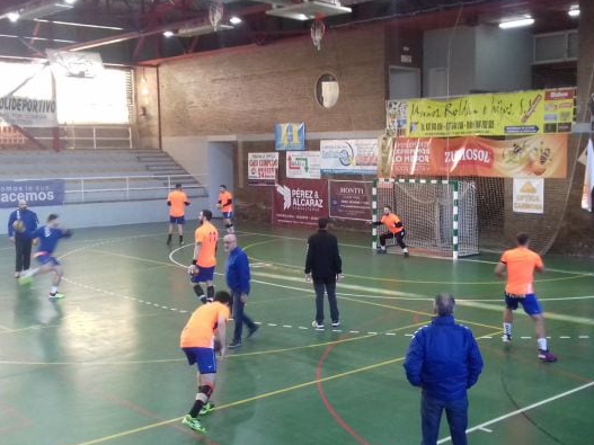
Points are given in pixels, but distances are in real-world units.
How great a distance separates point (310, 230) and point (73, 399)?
20663 mm

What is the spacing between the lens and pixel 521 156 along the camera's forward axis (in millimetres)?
22254

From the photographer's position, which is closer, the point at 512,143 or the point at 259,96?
the point at 512,143

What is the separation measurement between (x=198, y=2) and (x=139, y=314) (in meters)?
17.3

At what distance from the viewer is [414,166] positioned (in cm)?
2546

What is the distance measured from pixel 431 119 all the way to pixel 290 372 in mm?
16118

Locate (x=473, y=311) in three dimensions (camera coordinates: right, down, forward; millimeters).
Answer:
(3427, 1725, 14215)

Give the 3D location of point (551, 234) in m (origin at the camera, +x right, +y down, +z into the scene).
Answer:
(7.59, 0.37, 21.77)

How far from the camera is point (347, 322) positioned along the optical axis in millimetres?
13399

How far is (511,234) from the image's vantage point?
22911 millimetres

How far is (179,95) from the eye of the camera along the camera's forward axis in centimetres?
3687

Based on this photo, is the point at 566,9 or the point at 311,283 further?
the point at 566,9

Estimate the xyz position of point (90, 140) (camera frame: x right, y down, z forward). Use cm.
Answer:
(-1046, -418, 3846)

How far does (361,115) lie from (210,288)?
15855mm

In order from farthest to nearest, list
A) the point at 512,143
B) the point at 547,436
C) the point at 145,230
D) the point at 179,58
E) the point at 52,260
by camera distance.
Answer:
the point at 179,58
the point at 145,230
the point at 512,143
the point at 52,260
the point at 547,436

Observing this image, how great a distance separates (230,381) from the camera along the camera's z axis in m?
10.1

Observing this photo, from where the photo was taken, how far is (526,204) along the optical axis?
22.3 meters

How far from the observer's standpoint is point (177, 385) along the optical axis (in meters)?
9.95

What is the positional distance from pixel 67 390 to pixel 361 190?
19.3 meters

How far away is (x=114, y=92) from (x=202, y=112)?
20.7ft

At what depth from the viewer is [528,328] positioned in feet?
41.8

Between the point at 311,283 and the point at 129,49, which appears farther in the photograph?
the point at 129,49

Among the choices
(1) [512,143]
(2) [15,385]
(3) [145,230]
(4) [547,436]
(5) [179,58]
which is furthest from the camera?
(5) [179,58]
